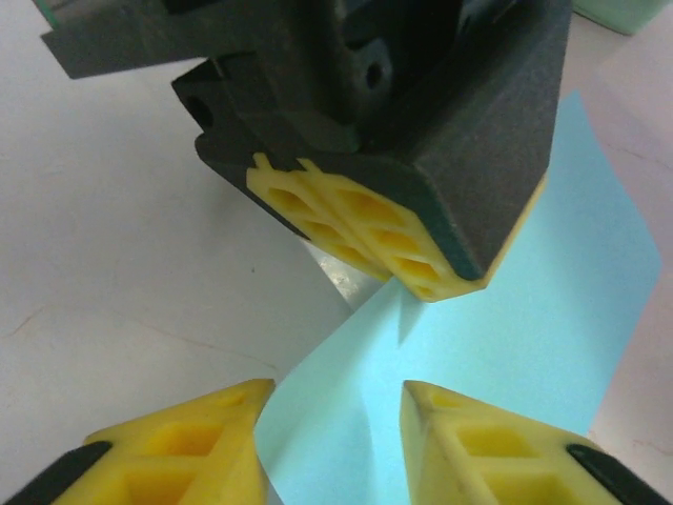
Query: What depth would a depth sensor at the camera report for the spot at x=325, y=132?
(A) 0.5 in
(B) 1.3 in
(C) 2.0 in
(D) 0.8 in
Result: (C)
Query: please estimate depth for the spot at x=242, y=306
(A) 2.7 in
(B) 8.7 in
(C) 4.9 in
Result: (C)
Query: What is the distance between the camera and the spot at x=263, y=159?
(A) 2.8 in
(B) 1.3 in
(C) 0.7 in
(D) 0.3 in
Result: (A)
